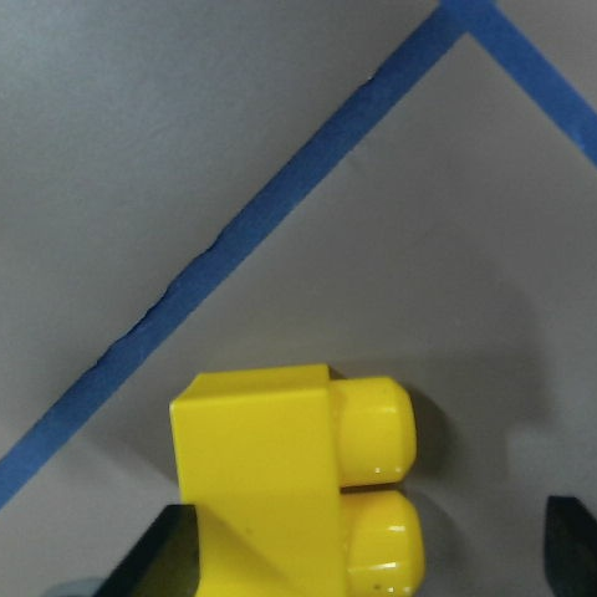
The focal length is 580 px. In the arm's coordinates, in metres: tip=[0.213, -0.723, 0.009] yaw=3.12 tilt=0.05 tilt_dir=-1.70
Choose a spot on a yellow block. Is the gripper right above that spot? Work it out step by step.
Yellow block: pixel (290, 479)
Going straight down, the gripper lands at: (373, 507)
Error right in the image ≈ -0.021 m
Error up in the image ≈ 0.017 m
Image right, in the arm's axes = (cos(yaw), sin(yaw)) = (cos(3.12), sin(3.12)) = (-1.000, 0.022)
Image up, in the arm's axes = (-sin(yaw), cos(yaw)) = (-0.022, -1.000)
Move = error right × image right + error up × image up = -0.021 × (-1.000, 0.022) + 0.017 × (-0.022, -1.000) = (0.021, -0.017) m
Target = tip + move = (0.213, -0.723) + (0.021, -0.017) = (0.234, -0.740) m
Length of the move = √(0.021² + (-0.017)²) = 0.027 m
Lined up (within 0.02 m)? 0.027 ≥ 0.02, so no
